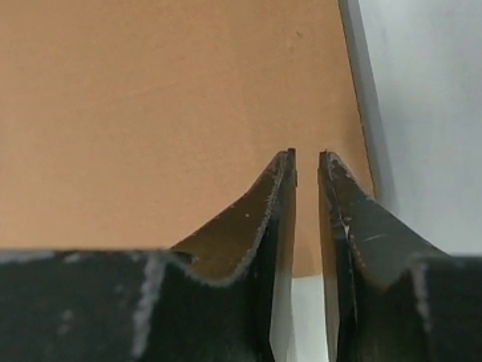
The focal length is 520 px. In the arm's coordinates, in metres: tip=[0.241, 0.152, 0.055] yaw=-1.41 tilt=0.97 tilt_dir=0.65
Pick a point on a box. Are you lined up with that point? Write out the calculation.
Box: pixel (128, 36)
Where the gripper would land if lowered straight down: (375, 146)
Offset right in the picture ≈ -0.127 m
Offset up in the picture ≈ 0.044 m
Picture right, in the arm's axes = (cos(yaw), sin(yaw)) = (cos(-1.41), sin(-1.41)) = (0.160, -0.987)
Picture up, in the arm's axes = (-sin(yaw), cos(yaw)) = (0.987, 0.160)
Move = offset right * picture right + offset up * picture up = -0.127 * (0.160, -0.987) + 0.044 * (0.987, 0.160) = (0.023, 0.132) m
Target = tip + move = (0.241, 0.152) + (0.023, 0.132) = (0.264, 0.284) m
Length of the move = sqrt(0.023^2 + 0.132^2) = 0.134 m
Lined up (within 0.02 m)? 0.134 >= 0.02, so no
